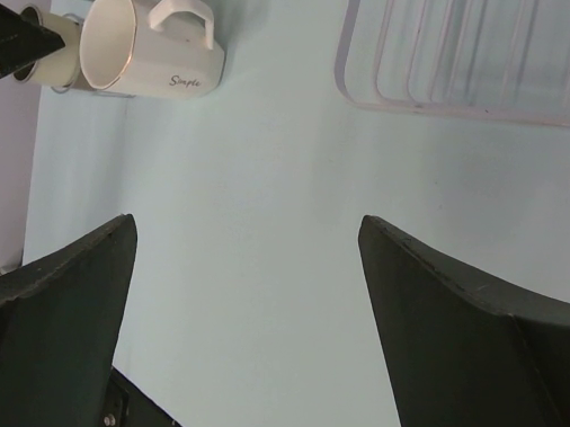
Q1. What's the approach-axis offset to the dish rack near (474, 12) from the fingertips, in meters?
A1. About 0.173 m, forward only.

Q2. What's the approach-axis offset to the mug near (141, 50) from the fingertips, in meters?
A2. About 0.207 m, forward only.

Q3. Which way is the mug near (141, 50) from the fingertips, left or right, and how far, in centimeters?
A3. Maybe 8.3 cm to the left.

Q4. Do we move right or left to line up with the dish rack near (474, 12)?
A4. From what I can see, right.

